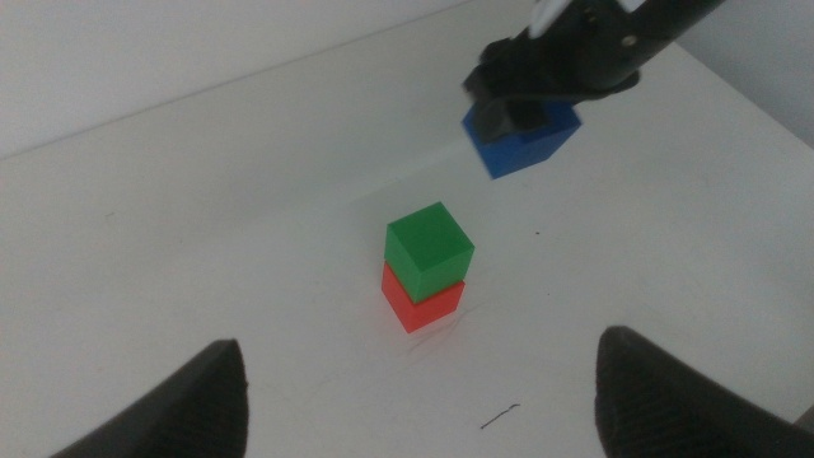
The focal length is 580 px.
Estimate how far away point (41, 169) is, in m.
0.585
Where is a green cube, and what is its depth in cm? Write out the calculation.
Location: (427, 246)
Edges: (410, 216), (447, 286)
Span in the image = sqrt((447 - 410)^2 + (286 - 216)^2) = 79 px
Actual span ≈ 6.5 cm
Depth = focal length * actual span / span in the image = 580 * 6.5 / 79 = 47.7 cm
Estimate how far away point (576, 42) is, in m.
0.295
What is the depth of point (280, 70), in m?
0.708
